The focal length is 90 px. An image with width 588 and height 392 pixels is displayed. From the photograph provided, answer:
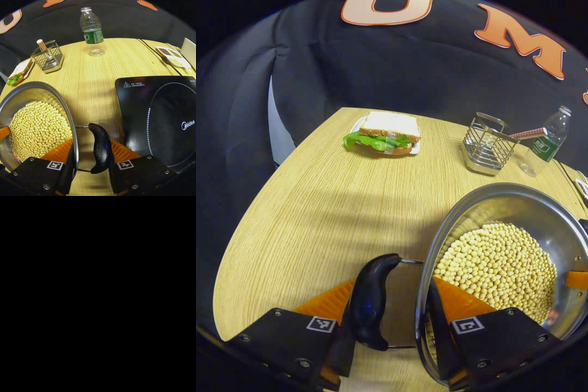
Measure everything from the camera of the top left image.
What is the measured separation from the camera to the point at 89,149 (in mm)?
146

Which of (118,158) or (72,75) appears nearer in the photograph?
(118,158)

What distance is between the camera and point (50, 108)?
178 mm

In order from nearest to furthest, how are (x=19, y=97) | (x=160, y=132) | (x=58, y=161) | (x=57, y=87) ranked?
(x=58, y=161) < (x=160, y=132) < (x=19, y=97) < (x=57, y=87)

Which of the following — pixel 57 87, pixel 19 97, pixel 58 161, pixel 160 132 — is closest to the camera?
pixel 58 161

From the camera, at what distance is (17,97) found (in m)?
0.157

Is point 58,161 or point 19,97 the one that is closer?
point 58,161

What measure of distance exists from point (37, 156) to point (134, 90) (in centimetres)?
26.0

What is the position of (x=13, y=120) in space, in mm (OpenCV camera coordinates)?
(-236, 72, 163)

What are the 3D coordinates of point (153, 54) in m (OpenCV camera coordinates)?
(0.230, -0.198, 0.272)

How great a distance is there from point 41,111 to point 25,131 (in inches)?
3.16

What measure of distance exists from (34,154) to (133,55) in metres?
0.445

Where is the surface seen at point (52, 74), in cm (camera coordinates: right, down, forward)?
(-15.3, -9.5, 27.4)

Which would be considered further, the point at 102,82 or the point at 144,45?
the point at 144,45

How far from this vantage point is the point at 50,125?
0.538 feet

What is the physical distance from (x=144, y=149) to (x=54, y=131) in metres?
0.173

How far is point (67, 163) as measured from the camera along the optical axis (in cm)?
6.5

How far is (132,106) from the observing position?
0.497ft

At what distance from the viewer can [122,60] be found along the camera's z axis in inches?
10.35

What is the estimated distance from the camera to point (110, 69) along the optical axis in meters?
0.246

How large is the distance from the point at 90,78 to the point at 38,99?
147mm

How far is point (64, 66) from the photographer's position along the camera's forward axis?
0.286m

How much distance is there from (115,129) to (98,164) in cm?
9.3
